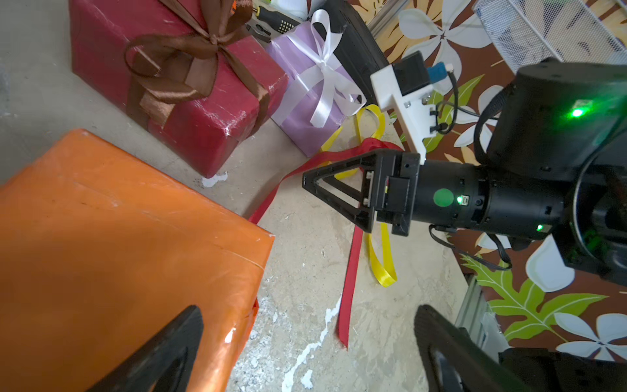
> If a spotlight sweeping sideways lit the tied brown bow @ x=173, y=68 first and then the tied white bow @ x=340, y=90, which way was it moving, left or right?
right
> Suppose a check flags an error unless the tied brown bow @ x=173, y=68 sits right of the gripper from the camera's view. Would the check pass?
no
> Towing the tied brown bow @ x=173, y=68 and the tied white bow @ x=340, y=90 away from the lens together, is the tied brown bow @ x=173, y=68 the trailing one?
yes
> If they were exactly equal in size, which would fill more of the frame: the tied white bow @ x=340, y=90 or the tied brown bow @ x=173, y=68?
the tied brown bow
